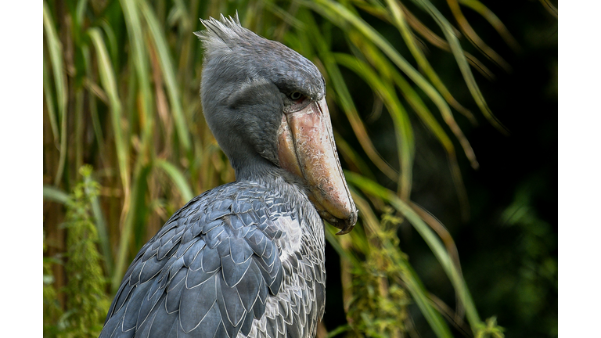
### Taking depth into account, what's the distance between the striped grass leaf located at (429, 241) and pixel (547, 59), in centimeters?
89.9 centimeters

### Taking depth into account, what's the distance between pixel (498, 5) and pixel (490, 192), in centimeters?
52.3 centimeters

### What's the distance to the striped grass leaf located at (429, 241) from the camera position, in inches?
64.9 inches

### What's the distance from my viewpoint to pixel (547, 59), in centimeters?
232.6 centimeters

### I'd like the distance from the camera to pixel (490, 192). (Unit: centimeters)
245.0 centimeters

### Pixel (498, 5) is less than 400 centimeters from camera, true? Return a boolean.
true

